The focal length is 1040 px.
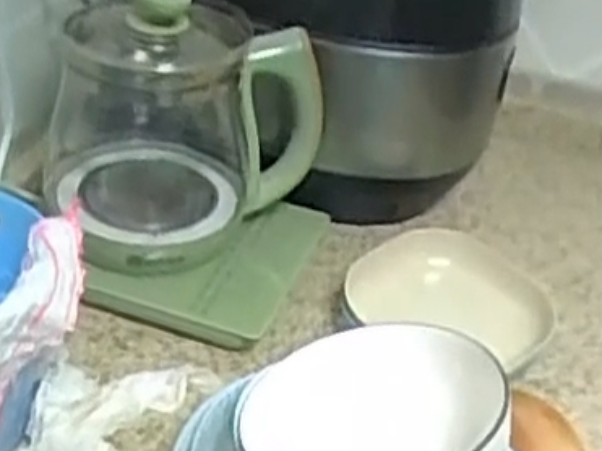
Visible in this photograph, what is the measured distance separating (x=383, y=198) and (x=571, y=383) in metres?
0.217

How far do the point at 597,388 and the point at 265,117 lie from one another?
0.318 metres

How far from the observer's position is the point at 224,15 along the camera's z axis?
0.744 metres

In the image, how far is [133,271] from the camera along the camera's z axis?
75.8cm

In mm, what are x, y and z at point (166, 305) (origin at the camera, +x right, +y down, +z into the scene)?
(-98, 59, 757)

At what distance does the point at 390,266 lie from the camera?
32.23 inches

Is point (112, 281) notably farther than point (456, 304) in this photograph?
No

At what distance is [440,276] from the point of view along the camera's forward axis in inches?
32.56

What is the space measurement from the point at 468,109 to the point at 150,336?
0.375m

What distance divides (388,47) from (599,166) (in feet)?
1.315

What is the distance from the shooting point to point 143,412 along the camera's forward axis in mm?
697

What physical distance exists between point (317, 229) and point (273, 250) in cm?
5.2

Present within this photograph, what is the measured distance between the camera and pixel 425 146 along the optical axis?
3.315ft

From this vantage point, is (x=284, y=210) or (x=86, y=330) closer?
(x=86, y=330)

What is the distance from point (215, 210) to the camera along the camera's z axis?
793 millimetres

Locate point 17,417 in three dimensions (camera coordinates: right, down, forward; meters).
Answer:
(-0.179, 0.121, 0.651)

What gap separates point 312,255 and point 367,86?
5.78 inches

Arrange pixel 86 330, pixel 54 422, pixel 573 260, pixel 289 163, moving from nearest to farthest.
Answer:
pixel 54 422, pixel 86 330, pixel 289 163, pixel 573 260

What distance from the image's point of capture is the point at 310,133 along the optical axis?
31.80 inches

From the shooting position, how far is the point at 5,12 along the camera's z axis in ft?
2.498

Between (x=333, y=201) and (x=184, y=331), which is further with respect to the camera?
(x=333, y=201)

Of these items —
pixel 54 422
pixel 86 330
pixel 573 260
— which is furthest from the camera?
pixel 573 260

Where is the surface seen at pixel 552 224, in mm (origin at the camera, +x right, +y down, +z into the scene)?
(233, -1, 982)
